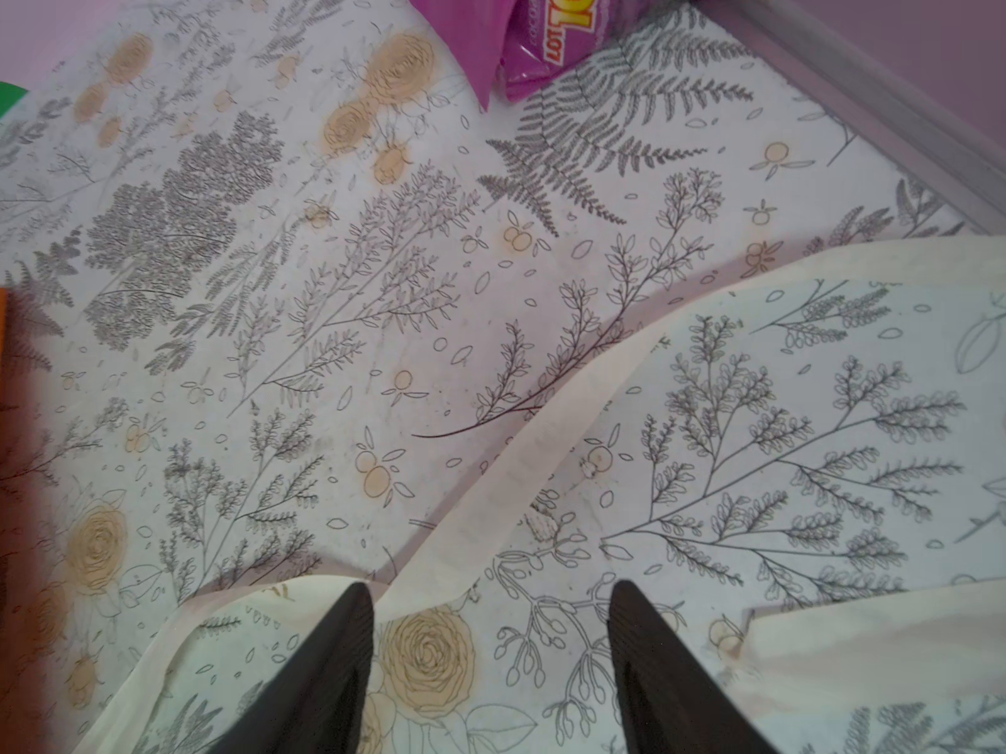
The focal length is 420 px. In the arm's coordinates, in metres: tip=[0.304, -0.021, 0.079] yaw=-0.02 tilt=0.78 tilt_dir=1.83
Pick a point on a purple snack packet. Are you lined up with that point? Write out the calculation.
Purple snack packet: pixel (517, 40)
Spot straight below the gripper: (536, 561)
Error right in the image ≈ 0.004 m
Error up in the image ≈ 0.200 m
Image right, in the arm's axes = (cos(yaw), sin(yaw)) = (cos(-0.02), sin(-0.02)) = (1.000, -0.020)
Image up, in the arm's axes = (-sin(yaw), cos(yaw)) = (0.020, 1.000)
Move = error right × image right + error up × image up = 0.004 × (1.000, -0.020) + 0.200 × (0.020, 1.000) = (0.008, 0.200) m
Target = tip + move = (0.304, -0.021) + (0.008, 0.200) = (0.312, 0.179) m
Distance to move = √(0.008² + 0.200²) = 0.200 m
Lined up (within 0.02 m)? 0.200 ≥ 0.02, so no
